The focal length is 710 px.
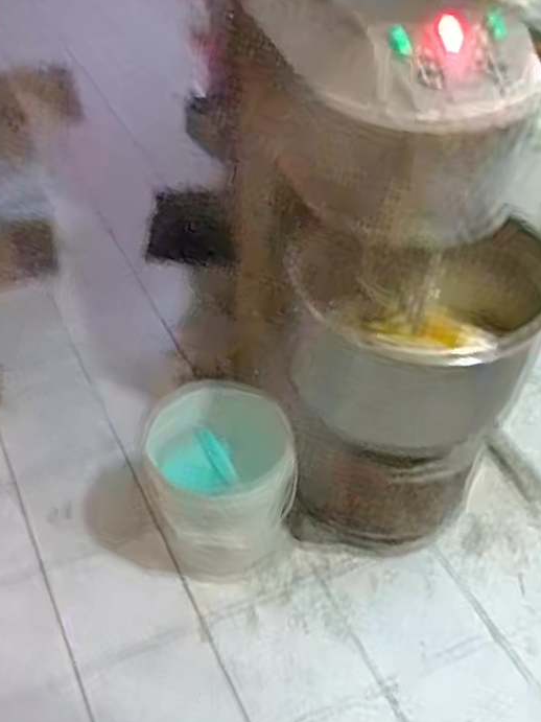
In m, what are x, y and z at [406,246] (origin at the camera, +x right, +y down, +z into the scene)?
(0.248, -0.199, 1.395)

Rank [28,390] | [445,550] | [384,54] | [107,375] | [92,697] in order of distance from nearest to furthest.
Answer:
[384,54]
[92,697]
[445,550]
[28,390]
[107,375]

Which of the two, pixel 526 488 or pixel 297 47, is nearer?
pixel 297 47

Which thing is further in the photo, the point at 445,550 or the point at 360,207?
the point at 445,550

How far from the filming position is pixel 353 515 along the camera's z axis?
1.71 meters

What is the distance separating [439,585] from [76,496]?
991 mm

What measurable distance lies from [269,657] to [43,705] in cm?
54.0

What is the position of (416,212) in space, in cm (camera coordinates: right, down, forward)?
(25.4, -25.0, 134.9)

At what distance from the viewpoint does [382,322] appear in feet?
5.42

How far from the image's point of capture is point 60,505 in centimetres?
189.1

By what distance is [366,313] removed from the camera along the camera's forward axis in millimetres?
1655

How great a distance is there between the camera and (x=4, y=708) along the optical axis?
148.7cm

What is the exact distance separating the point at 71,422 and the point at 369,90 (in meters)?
1.18

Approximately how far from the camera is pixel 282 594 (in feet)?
5.51

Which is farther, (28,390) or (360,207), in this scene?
(28,390)

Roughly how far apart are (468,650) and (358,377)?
27.48 inches

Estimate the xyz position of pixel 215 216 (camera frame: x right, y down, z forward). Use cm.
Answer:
(-20.8, -49.4, 268.0)

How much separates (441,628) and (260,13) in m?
1.42

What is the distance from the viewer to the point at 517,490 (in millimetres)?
1899

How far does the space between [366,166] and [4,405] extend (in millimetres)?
1291

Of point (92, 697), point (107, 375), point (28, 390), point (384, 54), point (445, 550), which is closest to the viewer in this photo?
point (384, 54)

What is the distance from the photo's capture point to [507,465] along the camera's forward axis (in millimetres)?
1883

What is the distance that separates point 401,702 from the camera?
1513 millimetres
